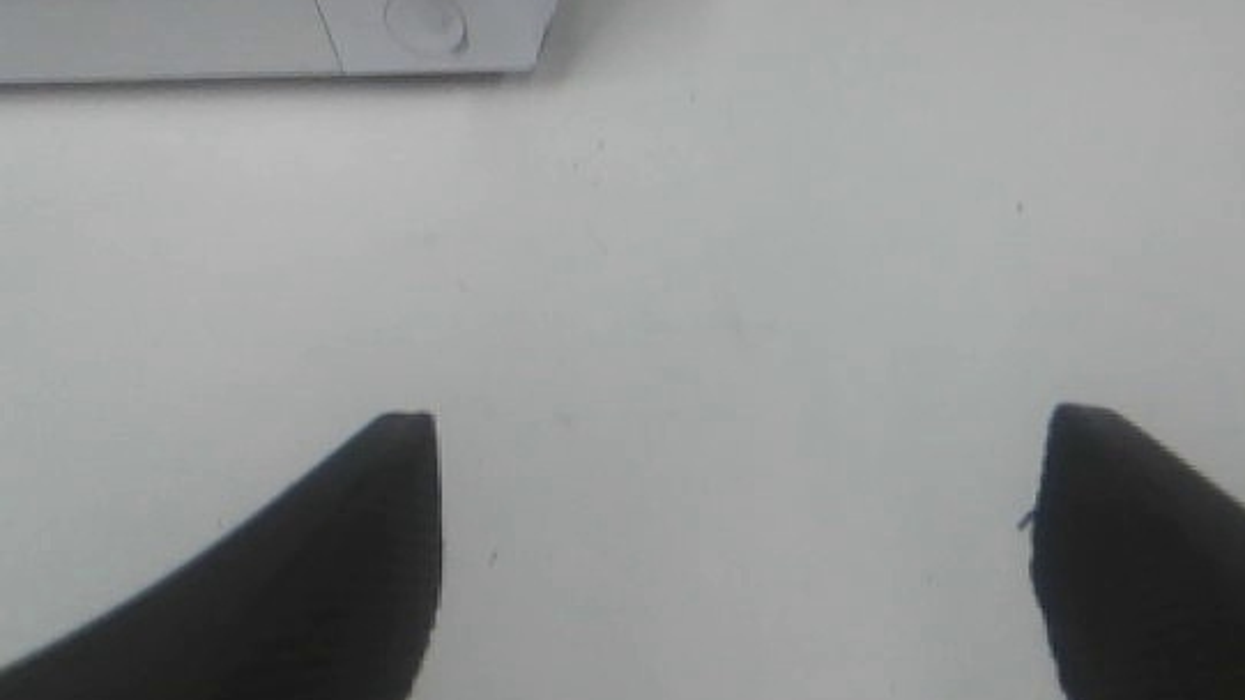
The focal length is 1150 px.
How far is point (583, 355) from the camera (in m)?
0.447
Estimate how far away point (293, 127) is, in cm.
54.5
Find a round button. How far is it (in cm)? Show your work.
Position in the image: (426, 24)
Endpoints: (385, 23), (463, 23)
Size in pixels = 463 - 385 = 78 px
Real size ~ 3.5 cm
Depth = focal length * real size / size in pixels = 1150 * 3.5 / 78 = 51.6 cm
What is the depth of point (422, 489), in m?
0.113
